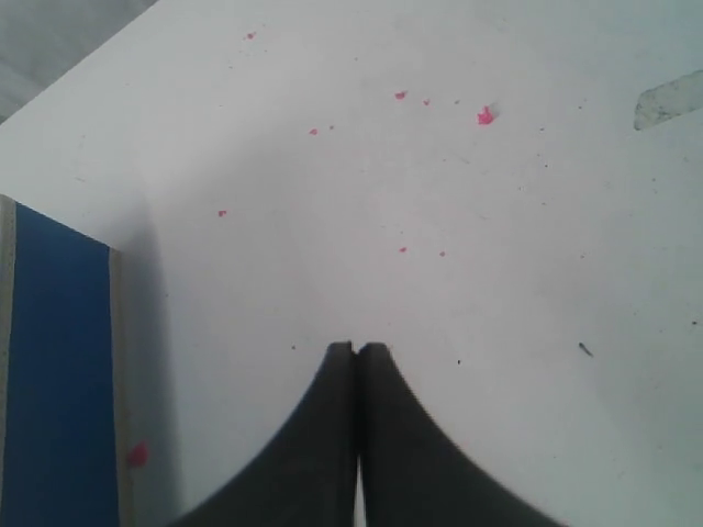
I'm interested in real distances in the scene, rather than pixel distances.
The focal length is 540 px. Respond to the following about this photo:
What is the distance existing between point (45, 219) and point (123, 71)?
0.200 metres

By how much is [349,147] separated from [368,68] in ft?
0.206

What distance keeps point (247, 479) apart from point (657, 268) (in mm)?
229

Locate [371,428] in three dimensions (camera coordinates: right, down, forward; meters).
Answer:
(0.003, 0.029, 0.084)

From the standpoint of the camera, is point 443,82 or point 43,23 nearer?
point 443,82

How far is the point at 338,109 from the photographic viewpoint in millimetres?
361

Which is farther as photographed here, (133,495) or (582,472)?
(133,495)

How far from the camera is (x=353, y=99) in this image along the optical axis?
1.180ft

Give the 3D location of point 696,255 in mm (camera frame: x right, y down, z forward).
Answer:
(151, 7, 238)

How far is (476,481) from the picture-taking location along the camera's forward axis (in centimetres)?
6.8

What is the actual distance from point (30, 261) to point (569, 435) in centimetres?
29.0

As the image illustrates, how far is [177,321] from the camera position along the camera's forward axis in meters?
0.339

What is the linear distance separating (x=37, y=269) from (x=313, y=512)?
30.2 centimetres

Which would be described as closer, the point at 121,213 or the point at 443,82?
the point at 443,82

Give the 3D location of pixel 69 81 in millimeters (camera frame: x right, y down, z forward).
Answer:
(-261, -147, 509)

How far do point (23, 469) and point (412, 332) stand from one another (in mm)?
191

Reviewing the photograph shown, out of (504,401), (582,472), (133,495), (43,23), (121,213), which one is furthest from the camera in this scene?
(43,23)

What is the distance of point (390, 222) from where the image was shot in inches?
12.11

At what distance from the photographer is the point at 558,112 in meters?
0.296

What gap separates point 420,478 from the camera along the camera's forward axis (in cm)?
6.9

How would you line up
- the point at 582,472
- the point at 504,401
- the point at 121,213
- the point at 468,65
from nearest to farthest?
the point at 582,472, the point at 504,401, the point at 468,65, the point at 121,213

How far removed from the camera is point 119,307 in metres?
0.362

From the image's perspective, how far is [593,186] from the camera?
270 millimetres
